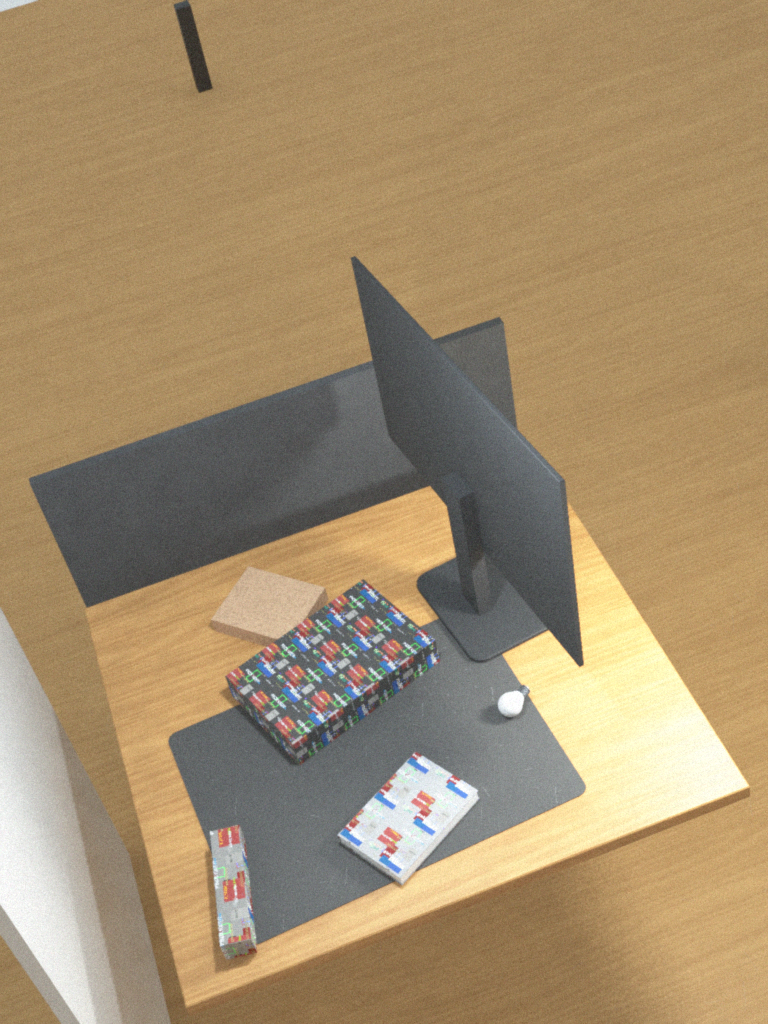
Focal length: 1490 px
**Work out whether the box @ <267, 606> or the surface at <79, 349> is the more distant one. Reply in plain English.**
It's the surface at <79, 349>.

**Looking at this photo, what's the depth of the monitor @ <479, 492> (m)? Reply in plain English.**
The depth is 2.20 meters.

**how far between the monitor @ <479, 492> and the bulb @ <513, 701>
In m, please. Reply in plain English.**
roughly 0.32 meters

**Say whether the bulb @ <513, 701> is located less than 3 meters from the camera that shot this. Write 1 for yes and 0 for no.**
1

